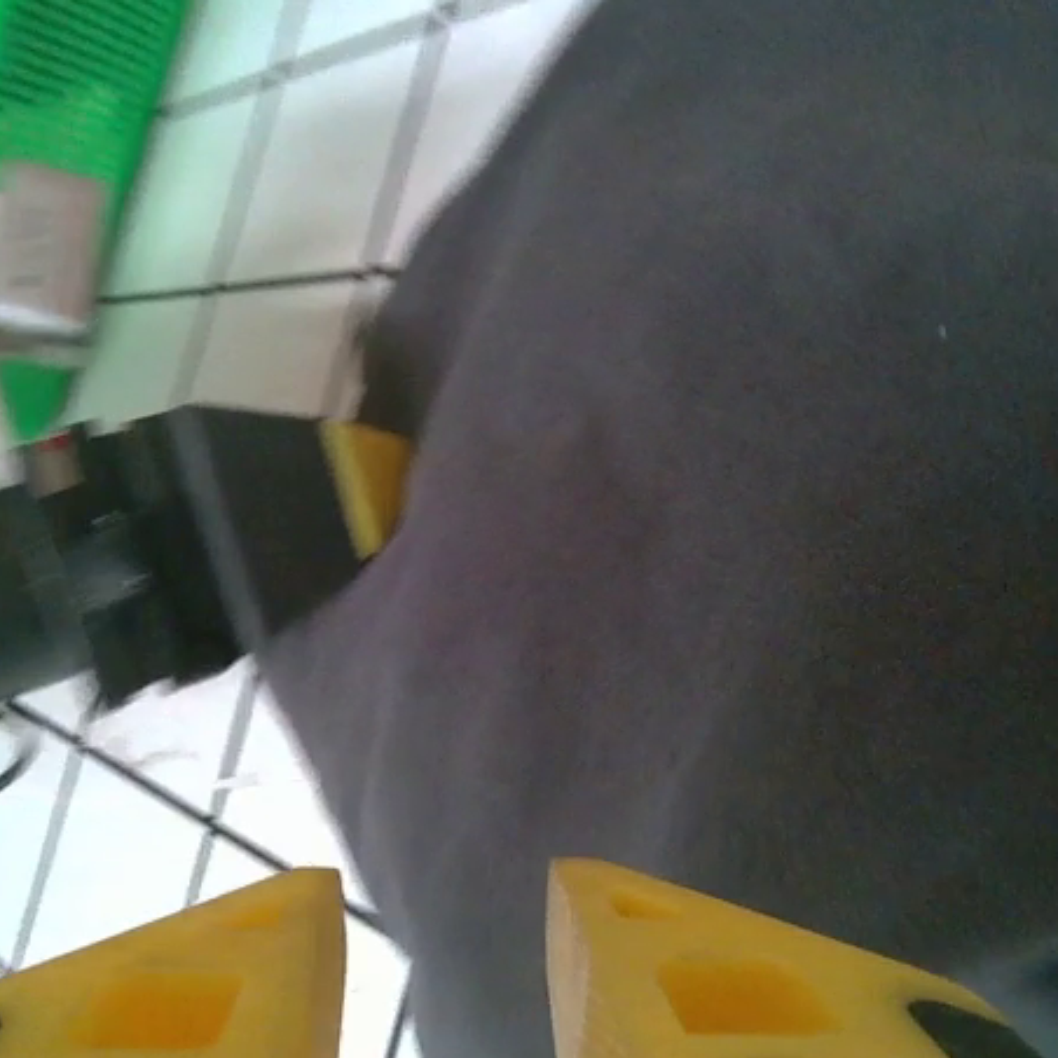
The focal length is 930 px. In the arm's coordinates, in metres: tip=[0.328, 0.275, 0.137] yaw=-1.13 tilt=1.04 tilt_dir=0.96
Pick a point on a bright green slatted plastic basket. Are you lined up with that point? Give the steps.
Bright green slatted plastic basket: pixel (73, 118)
Where the gripper would land if it went straight down: (849, 918)
Error right in the picture ≈ -0.263 m
Error up in the picture ≈ 0.351 m
Picture right, in the arm's axes = (cos(yaw), sin(yaw)) = (cos(-1.13), sin(-1.13)) = (0.427, -0.904)
Picture up, in the arm's axes = (-sin(yaw), cos(yaw)) = (0.904, 0.427)
Move = error right · picture right + error up · picture up = -0.263 · (0.427, -0.904) + 0.351 · (0.904, 0.427) = (0.205, 0.388) m
New position = tip + move = (0.328, 0.275) + (0.205, 0.388) = (0.533, 0.663) m
Length of the move = √(0.205² + 0.388²) = 0.439 m
Lined up (within 0.02 m)? 0.439 ≥ 0.02, so no
